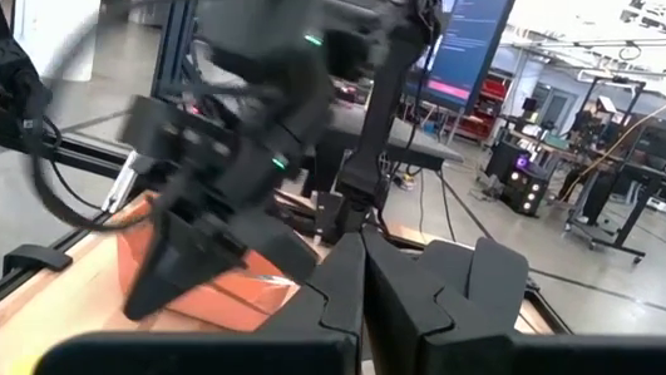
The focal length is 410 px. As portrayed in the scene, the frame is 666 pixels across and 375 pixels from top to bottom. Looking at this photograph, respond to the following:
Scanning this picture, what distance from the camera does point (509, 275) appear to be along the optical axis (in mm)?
543

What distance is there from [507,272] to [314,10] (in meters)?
0.452

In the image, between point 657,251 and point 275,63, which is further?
point 657,251

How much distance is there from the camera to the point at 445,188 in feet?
15.013

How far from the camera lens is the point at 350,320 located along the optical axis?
62 millimetres

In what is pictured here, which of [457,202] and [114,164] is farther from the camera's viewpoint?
[457,202]

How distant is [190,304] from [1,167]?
2.550m

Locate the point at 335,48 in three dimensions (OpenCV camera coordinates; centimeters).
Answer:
(0.2, -10.2, 29.7)

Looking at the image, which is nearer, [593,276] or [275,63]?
[275,63]

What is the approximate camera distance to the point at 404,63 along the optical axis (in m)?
0.558

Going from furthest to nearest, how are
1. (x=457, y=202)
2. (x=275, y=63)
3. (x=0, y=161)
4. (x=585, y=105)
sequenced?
1. (x=585, y=105)
2. (x=457, y=202)
3. (x=0, y=161)
4. (x=275, y=63)

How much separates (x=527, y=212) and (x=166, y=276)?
5003mm

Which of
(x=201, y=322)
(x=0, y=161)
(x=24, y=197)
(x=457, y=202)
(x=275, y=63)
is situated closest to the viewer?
(x=275, y=63)

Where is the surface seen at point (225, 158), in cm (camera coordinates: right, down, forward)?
(-6.9, -1.8, 25.7)

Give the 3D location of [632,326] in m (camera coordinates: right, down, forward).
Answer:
(2.054, 0.954, 2.827)

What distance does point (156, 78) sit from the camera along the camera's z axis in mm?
637

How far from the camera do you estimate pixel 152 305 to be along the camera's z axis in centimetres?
26.5

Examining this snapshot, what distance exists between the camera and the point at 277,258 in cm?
22.1

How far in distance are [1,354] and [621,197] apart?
17.875 ft

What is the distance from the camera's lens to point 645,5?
4417 millimetres

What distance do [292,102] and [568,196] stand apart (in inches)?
216.77

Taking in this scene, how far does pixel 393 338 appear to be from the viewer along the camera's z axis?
7.3 cm

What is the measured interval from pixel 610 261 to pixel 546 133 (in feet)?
5.423
